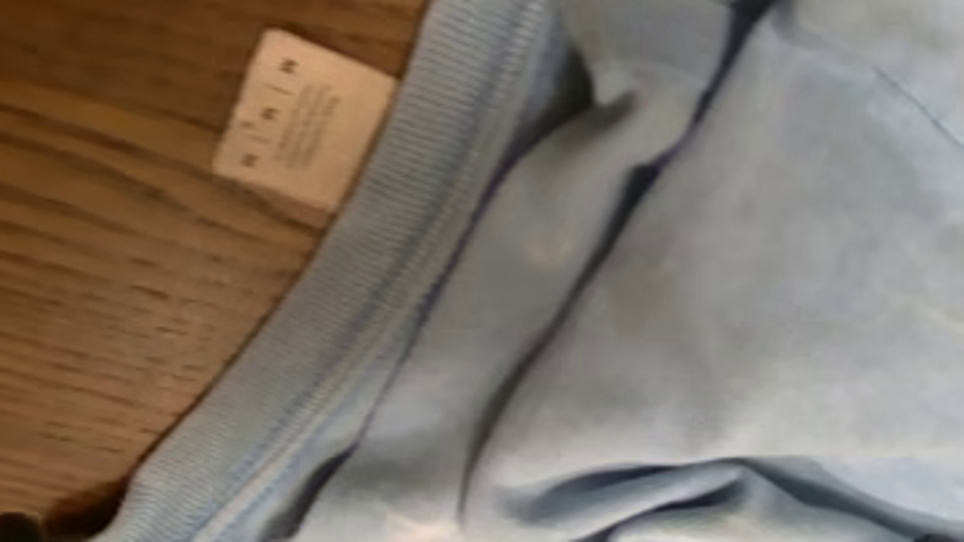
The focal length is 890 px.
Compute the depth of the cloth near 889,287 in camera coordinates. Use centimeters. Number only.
14.7
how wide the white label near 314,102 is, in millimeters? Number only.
22
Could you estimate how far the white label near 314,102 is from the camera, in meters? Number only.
0.146
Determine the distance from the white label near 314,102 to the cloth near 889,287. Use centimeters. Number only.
10.0
